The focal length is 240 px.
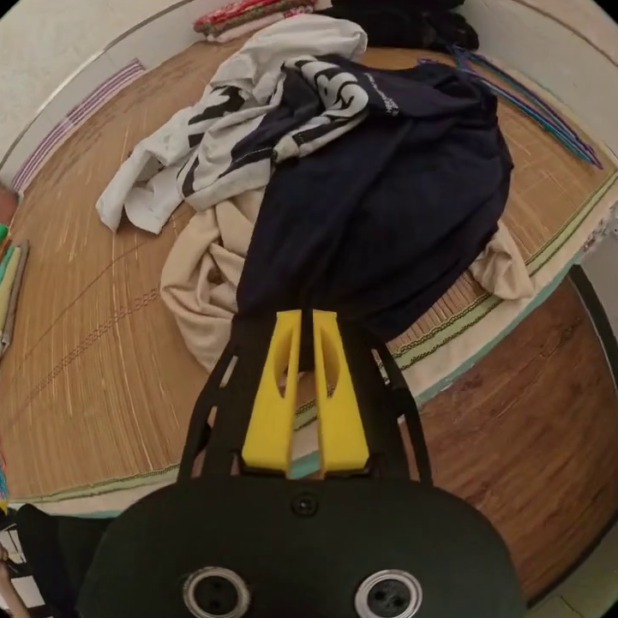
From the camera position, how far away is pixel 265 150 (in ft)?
0.538

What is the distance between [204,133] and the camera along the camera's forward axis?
24.6 centimetres

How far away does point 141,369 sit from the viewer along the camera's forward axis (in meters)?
0.199

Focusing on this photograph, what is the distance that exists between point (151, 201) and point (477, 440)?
3.009 ft

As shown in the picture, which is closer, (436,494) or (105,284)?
(436,494)

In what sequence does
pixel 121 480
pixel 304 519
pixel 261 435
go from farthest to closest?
pixel 121 480 > pixel 261 435 > pixel 304 519

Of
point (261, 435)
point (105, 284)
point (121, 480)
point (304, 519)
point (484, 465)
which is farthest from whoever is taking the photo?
point (484, 465)

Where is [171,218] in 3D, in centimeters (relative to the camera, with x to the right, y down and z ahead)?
(-17.3, -11.5, 26.1)

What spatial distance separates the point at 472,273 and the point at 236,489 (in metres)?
0.216

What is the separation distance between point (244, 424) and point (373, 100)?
9.04 inches

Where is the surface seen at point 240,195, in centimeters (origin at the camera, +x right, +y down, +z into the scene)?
(-5.5, -9.2, 17.7)

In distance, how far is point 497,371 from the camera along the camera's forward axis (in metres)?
0.582

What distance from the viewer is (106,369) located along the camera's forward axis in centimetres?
20.6

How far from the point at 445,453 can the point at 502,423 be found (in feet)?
0.676

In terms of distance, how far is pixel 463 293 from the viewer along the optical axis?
0.572ft

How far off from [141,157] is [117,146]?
1.225 feet

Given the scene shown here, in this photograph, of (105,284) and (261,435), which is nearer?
(261,435)

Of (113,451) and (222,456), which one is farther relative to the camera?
(113,451)

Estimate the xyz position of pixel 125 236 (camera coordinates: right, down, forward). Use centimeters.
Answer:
(-25.6, -10.3, 27.0)

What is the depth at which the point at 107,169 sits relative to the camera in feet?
1.245

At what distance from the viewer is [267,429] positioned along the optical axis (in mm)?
64

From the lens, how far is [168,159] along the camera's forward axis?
0.244m

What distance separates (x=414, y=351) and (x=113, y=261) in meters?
0.370
